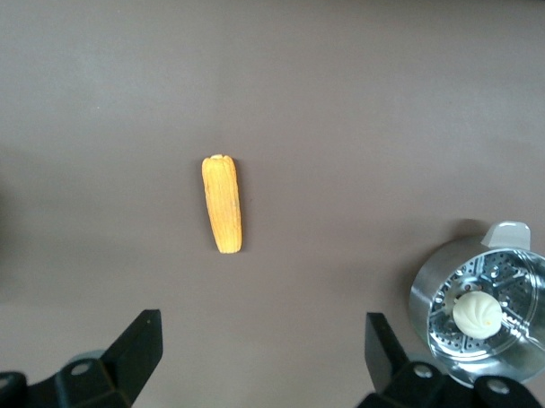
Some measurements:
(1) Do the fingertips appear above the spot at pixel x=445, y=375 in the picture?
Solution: yes
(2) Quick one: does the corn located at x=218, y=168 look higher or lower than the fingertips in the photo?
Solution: higher
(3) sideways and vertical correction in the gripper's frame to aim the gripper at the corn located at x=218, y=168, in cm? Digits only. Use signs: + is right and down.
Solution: (-9.2, -5.7)
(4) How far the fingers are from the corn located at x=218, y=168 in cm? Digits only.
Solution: 38.1
